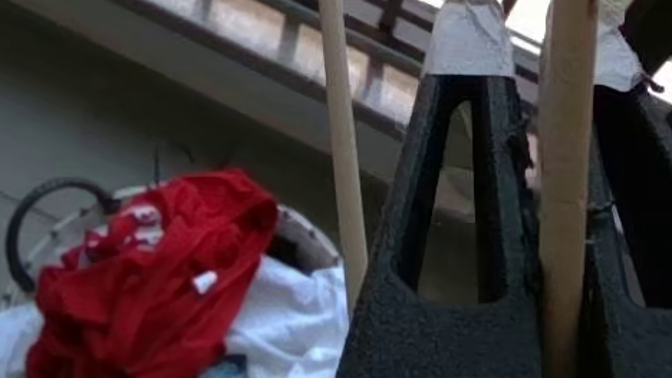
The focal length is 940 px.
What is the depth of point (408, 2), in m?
1.228
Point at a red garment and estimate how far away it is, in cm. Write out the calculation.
Position in the image: (131, 339)
Edges: (98, 233), (207, 366)
Apparent size = √((207 − 98)² + (366 − 233)²) = 172 px
Real size ≈ 16.6 cm
Depth = focal length × real size ÷ apparent size = 940 × 16.6 ÷ 172 = 90.7 cm
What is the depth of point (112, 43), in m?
1.348
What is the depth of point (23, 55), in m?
1.408
